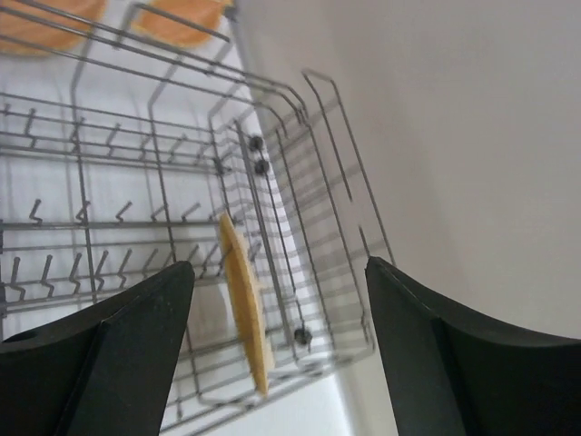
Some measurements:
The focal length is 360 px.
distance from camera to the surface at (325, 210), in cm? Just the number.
60.4
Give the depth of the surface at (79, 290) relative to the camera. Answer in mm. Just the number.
438
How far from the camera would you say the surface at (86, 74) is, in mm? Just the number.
553
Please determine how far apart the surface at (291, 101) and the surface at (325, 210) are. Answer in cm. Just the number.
24.8
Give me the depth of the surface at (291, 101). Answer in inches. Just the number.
27.9
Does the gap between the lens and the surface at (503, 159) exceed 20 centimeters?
yes
